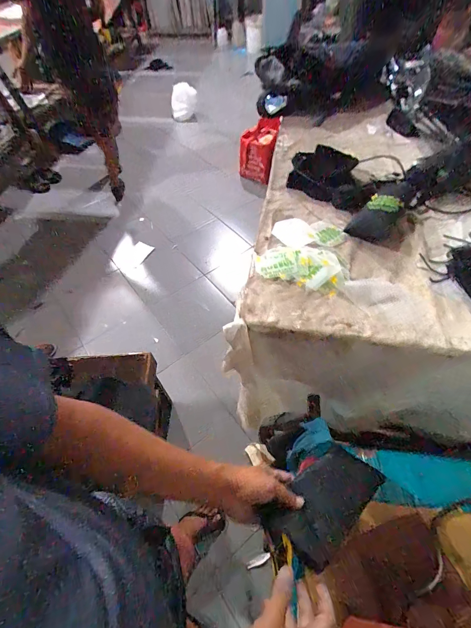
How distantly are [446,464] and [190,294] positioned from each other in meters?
1.507

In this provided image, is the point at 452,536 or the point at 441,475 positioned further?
the point at 441,475

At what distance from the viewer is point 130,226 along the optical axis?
2.050 meters

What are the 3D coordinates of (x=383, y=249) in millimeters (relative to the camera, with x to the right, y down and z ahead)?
(310, -136, 621)

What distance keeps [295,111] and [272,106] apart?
8.6 centimetres

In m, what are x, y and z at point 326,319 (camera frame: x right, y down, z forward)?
(0.161, 0.010, 0.526)

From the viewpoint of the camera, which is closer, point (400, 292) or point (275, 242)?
point (400, 292)

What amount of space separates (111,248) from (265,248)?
1855 millimetres

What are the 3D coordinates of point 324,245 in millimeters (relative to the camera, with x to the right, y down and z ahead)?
(190, -147, 635)

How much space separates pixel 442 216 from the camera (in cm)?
68.5

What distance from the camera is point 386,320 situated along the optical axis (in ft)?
1.721

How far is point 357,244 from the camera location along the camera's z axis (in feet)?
2.085

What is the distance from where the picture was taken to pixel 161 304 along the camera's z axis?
1.832 meters

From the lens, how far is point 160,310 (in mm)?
1797

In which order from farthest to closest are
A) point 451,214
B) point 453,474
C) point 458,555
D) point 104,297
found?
point 104,297 → point 451,214 → point 453,474 → point 458,555

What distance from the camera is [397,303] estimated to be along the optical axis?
0.549m

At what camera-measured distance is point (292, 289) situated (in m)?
0.574

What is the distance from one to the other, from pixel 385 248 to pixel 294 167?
1.093ft

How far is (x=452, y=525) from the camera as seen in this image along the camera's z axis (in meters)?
0.509

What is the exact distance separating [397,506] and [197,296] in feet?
4.931

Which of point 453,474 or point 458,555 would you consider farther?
point 453,474

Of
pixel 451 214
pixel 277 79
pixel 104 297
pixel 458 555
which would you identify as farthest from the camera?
pixel 104 297

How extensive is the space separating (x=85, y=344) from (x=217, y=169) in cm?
158.6
